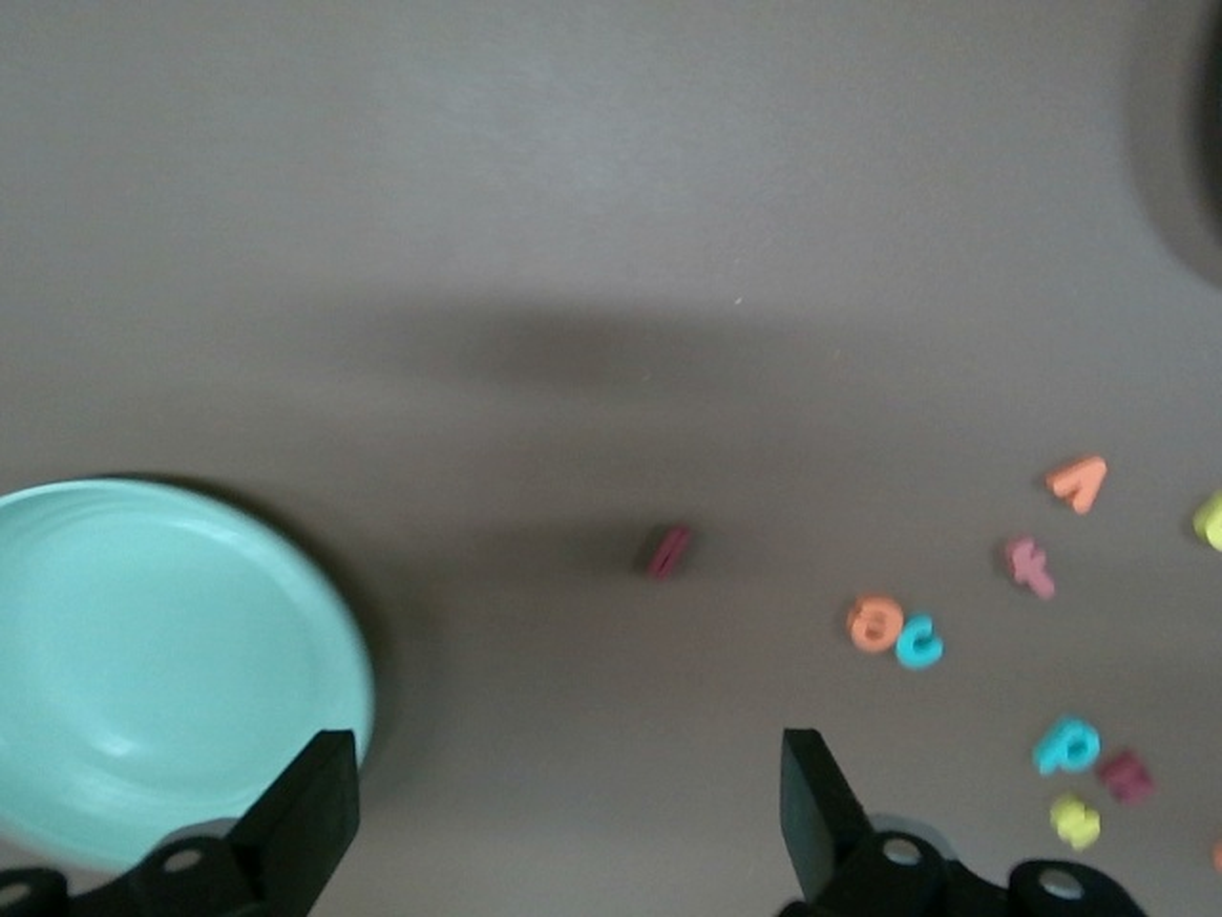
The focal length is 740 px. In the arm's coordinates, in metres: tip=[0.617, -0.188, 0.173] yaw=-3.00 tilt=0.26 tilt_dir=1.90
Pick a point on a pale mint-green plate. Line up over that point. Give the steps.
Pale mint-green plate: pixel (180, 650)
Spot straight below the gripper: (573, 473)
Offset right in the image ≈ -0.185 m
Offset up in the image ≈ -0.079 m
Image right, in the arm's axes = (cos(yaw), sin(yaw)) = (cos(-3.00), sin(-3.00)) = (-0.990, -0.141)
Image up, in the arm's axes = (-sin(yaw), cos(yaw)) = (0.141, -0.990)
Move = offset right × image right + offset up × image up = -0.185 × (-0.990, -0.141) + (-0.079) × (0.141, -0.990) = (0.172, 0.104) m
Goal = tip + move = (0.617, -0.188) + (0.172, 0.104) = (0.789, -0.084) m
Distance to move = √(0.172² + 0.104²) = 0.201 m
Already lined up (within 0.02 m)? 0.201 ≥ 0.02, so no
